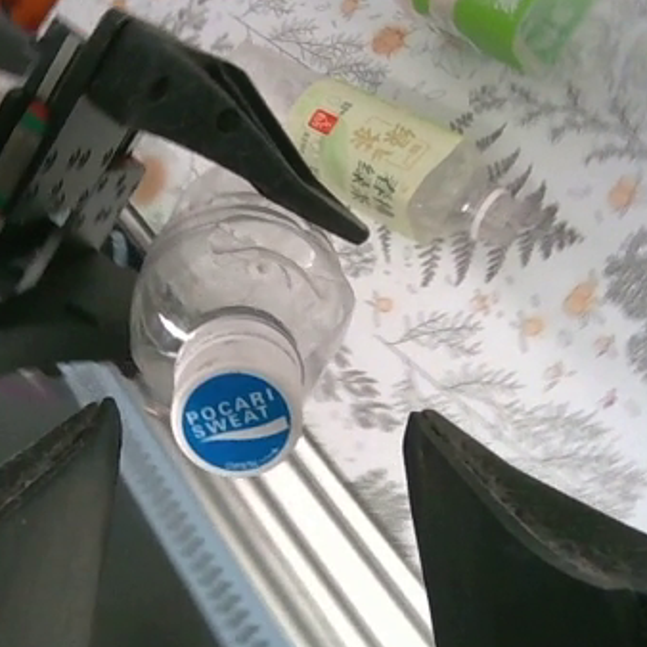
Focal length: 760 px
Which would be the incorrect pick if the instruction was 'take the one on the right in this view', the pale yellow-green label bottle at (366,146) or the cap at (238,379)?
the cap

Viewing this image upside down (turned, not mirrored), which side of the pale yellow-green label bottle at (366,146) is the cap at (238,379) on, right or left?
right

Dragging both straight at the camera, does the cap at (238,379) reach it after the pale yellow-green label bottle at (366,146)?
no

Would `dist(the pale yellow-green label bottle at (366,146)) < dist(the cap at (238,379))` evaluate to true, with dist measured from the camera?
no

